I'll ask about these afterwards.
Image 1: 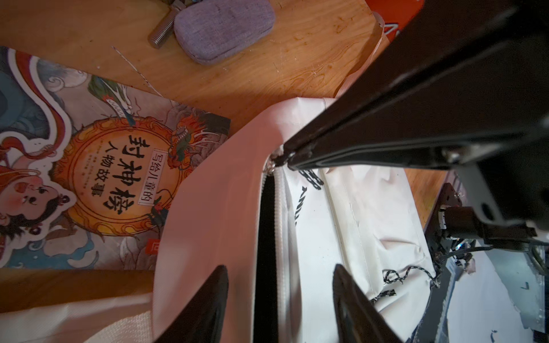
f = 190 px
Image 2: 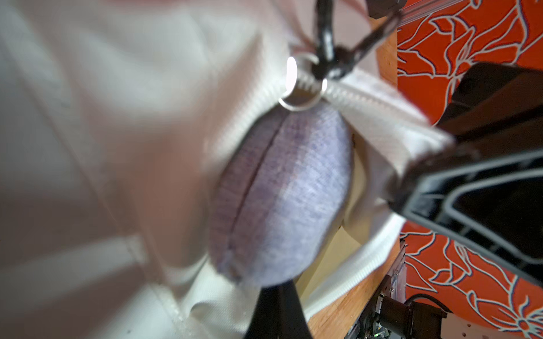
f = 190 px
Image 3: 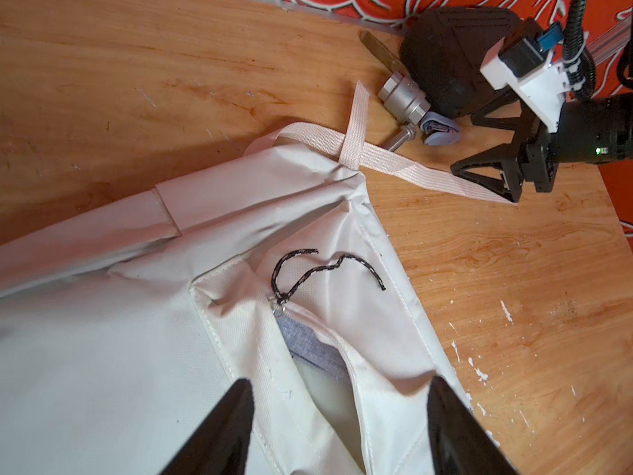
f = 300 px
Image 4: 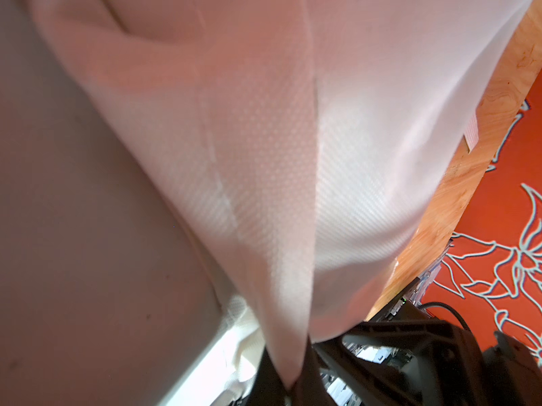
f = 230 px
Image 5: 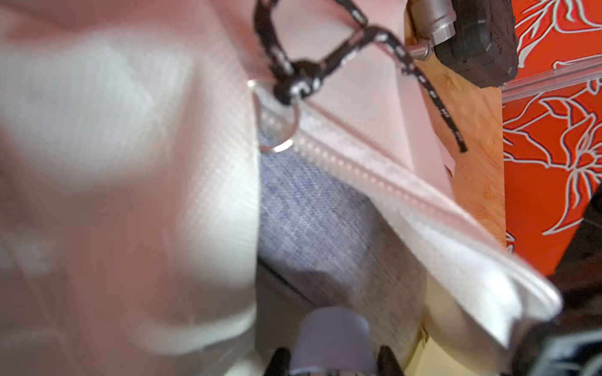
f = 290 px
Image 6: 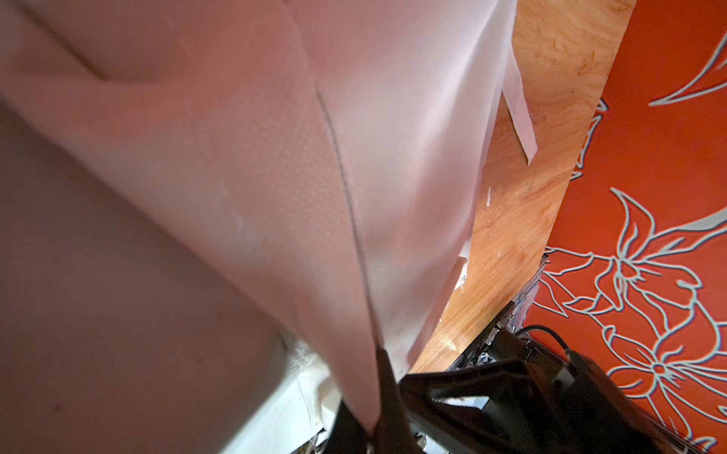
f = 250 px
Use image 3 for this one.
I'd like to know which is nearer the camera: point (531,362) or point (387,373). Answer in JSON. {"value": "point (387,373)"}
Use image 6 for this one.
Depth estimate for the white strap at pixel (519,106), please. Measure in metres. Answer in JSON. {"value_m": 0.273}
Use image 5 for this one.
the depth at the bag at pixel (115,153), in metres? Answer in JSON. {"value_m": 0.075}
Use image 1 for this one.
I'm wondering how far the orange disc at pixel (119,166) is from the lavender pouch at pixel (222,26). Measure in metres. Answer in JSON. {"value_m": 0.199}
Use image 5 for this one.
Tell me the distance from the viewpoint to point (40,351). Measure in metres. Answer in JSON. {"value_m": 0.109}
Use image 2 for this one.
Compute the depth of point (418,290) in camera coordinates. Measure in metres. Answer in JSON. {"value_m": 0.693}
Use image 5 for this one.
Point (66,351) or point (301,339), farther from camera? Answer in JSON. {"value": "point (66,351)"}
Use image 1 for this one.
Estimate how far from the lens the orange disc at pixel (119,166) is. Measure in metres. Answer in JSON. {"value_m": 0.194}
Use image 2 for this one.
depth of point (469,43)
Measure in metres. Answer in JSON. {"value_m": 0.529}
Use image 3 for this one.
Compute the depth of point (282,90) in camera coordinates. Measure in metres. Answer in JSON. {"value_m": 0.360}
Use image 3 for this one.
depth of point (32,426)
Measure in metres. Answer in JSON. {"value_m": 0.181}
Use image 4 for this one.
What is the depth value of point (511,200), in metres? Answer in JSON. {"value_m": 0.524}
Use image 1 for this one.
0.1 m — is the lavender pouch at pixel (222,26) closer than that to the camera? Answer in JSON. {"value": false}
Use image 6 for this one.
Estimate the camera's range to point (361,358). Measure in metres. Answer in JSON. {"value_m": 0.084}
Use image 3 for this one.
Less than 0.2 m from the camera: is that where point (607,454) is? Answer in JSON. {"value": false}
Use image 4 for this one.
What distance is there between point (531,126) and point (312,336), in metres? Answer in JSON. {"value_m": 0.698}
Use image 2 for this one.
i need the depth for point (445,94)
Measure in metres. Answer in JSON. {"value_m": 0.579}
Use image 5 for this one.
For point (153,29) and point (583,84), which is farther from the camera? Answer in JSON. {"value": "point (583,84)"}
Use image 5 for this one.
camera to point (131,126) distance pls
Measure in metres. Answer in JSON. {"value_m": 0.072}
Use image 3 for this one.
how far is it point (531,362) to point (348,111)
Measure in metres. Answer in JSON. {"value_m": 0.391}
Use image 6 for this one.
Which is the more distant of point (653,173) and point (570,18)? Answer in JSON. {"value": "point (653,173)"}
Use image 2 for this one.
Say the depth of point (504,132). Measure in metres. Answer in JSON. {"value_m": 0.052}
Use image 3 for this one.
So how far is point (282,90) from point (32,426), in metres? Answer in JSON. {"value_m": 0.335}
